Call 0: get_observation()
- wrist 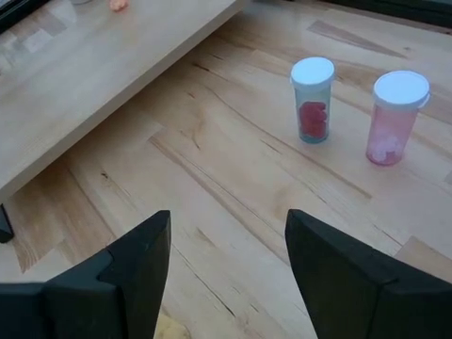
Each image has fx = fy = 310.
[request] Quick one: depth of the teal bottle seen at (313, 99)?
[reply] 0.207 metres
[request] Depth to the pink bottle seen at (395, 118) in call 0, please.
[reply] 0.183 metres
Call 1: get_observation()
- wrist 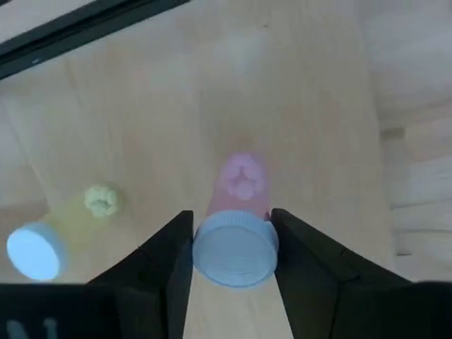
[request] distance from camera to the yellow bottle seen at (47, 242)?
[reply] 0.122 metres
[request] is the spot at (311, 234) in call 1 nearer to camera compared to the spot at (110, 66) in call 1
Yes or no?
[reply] Yes
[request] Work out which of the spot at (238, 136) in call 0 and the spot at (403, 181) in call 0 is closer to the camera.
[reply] The spot at (403, 181) in call 0
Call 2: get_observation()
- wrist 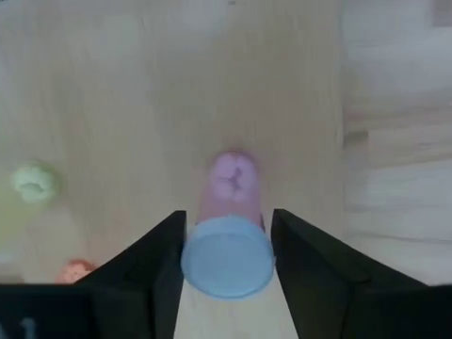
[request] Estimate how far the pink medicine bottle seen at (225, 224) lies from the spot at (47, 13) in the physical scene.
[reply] 0.110 metres
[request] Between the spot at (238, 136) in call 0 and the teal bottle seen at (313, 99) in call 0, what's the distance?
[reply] 0.080 metres
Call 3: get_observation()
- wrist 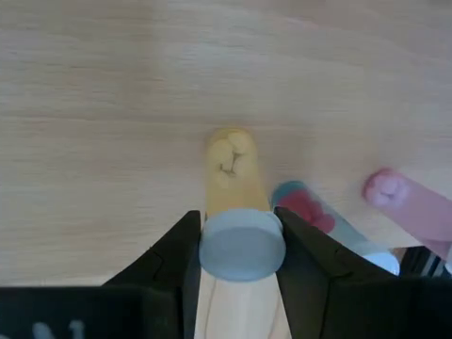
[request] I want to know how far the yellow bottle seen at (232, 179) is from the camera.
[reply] 0.122 metres
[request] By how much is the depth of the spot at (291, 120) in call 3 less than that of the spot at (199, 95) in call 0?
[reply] 0.168 metres
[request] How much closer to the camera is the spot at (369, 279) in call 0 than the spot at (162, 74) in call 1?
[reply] 0.081 metres
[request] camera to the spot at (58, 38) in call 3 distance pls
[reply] 0.104 metres
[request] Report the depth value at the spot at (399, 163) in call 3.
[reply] 0.173 metres
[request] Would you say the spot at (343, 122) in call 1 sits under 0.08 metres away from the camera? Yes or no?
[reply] No
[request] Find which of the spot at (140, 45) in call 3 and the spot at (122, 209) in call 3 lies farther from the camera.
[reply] The spot at (122, 209) in call 3
